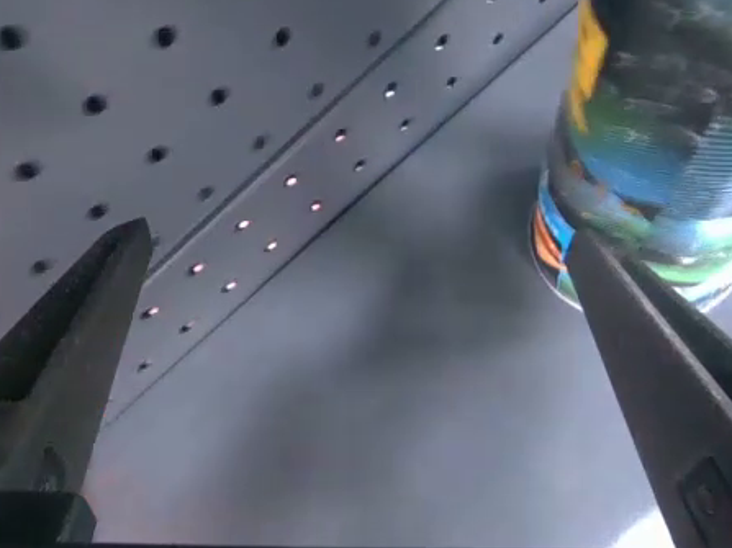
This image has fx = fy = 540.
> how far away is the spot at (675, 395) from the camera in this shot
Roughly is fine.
about 9 centimetres
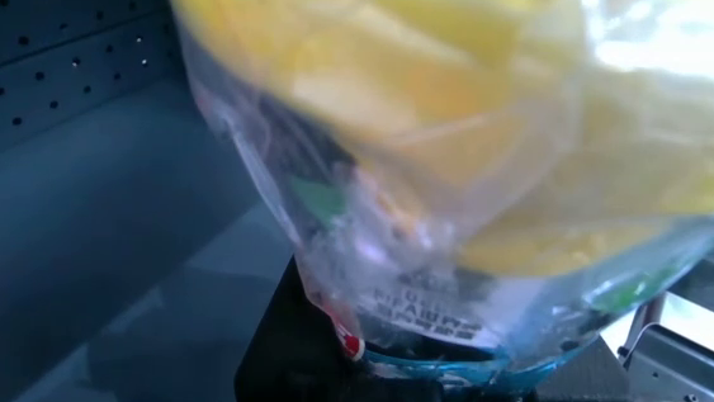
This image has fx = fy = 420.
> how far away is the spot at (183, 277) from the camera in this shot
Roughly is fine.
about 26 centimetres
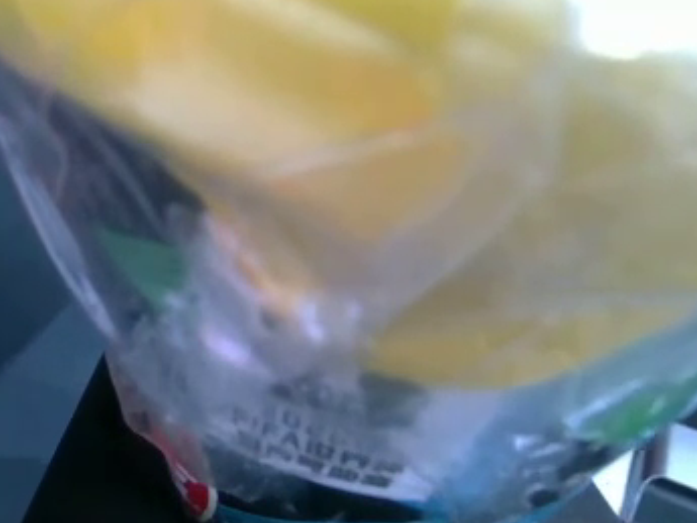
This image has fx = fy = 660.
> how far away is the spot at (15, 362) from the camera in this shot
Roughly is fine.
about 29 centimetres
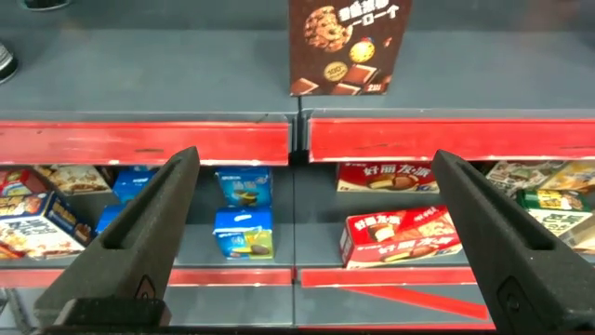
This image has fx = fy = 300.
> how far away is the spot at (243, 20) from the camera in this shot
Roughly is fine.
about 37 centimetres
